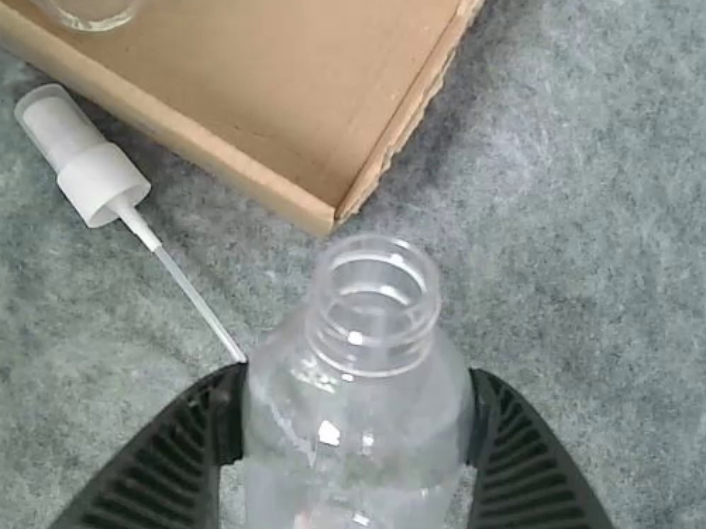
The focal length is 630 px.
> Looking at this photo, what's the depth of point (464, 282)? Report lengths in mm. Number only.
220
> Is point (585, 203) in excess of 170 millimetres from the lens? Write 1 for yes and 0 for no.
1
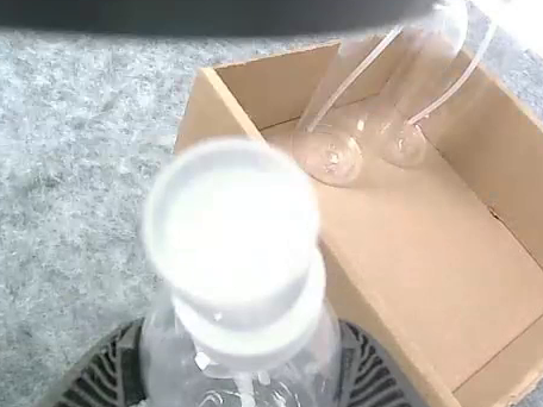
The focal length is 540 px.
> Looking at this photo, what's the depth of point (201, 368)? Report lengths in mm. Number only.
104
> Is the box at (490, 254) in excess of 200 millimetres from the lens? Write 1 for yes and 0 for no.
1
